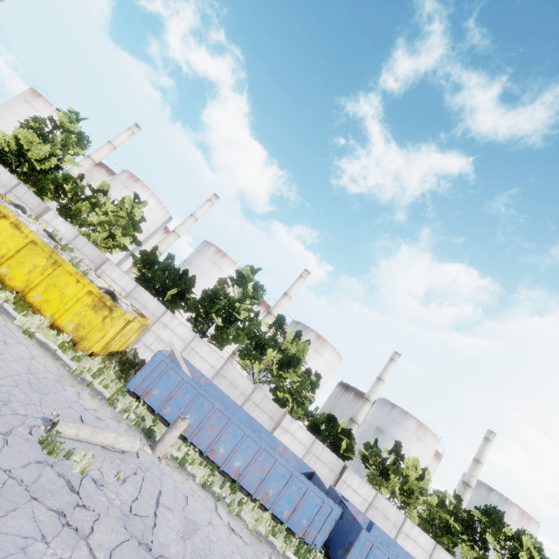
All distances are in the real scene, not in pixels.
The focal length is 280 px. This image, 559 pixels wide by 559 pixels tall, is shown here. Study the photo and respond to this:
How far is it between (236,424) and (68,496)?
822 centimetres

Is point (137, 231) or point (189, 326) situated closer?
point (137, 231)

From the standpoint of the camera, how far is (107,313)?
525 inches

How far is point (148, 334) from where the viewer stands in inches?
794

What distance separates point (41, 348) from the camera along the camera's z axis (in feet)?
35.2

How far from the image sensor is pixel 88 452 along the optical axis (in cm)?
766

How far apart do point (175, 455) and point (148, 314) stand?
1164 centimetres

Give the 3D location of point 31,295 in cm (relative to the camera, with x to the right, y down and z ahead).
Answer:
(-1148, 75, 1291)

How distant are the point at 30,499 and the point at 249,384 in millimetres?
15721

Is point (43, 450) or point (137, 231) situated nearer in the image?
point (43, 450)

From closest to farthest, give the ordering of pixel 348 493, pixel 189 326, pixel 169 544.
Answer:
pixel 169 544
pixel 348 493
pixel 189 326

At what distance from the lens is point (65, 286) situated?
1325 cm

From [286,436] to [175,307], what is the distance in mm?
13508

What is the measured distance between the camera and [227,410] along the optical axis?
13.5 m

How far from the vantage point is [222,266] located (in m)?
52.4

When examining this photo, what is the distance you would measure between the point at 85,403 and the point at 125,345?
25.8 feet

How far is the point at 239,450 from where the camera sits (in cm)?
1327

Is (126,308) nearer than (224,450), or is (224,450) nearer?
(224,450)

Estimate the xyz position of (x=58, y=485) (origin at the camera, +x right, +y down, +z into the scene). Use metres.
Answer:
(-4.80, 4.46, 6.06)

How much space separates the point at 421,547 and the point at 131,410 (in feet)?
75.6

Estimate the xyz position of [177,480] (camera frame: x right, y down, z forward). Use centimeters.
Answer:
(-358, 709, 984)

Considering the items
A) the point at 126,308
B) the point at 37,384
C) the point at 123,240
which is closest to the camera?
the point at 37,384

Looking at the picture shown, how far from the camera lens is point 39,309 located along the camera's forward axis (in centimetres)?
1284
